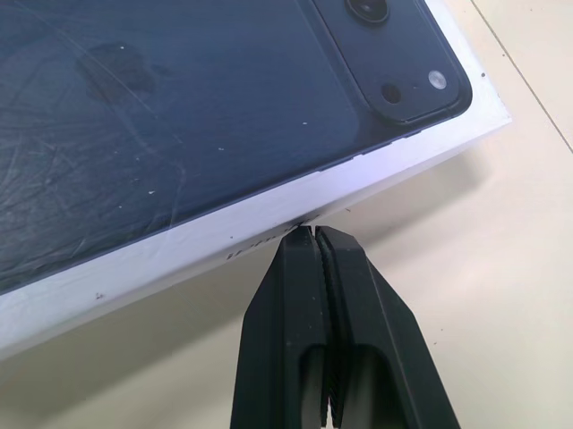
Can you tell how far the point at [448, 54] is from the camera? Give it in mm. Approx. 118 mm.
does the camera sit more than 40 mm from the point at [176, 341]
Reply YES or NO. YES.
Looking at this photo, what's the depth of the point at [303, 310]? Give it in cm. Approx. 6.4 cm.
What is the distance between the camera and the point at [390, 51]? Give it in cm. Approx. 11.0 cm.
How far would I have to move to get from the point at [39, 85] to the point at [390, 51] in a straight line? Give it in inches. Approx. 3.8 in.
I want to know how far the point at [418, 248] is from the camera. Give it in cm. Approx. 14.4 cm.
